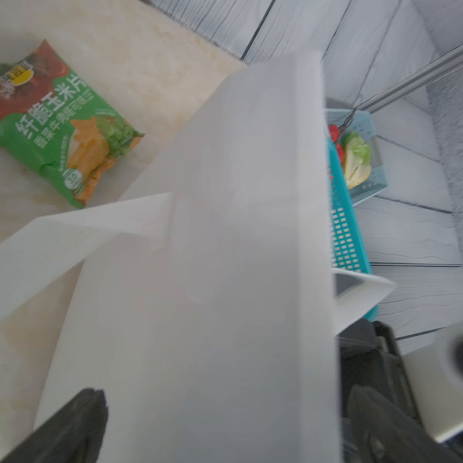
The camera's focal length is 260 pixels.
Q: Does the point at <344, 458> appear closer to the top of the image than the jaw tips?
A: No.
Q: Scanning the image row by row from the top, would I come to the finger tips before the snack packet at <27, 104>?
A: No.
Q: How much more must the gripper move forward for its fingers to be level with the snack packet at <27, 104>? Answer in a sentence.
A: That'd be 22.5 centimeters.
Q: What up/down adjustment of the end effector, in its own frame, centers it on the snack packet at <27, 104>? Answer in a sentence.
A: It's 9.0 centimeters up.
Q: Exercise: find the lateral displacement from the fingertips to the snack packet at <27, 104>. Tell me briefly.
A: Should be 18.8 centimeters left.
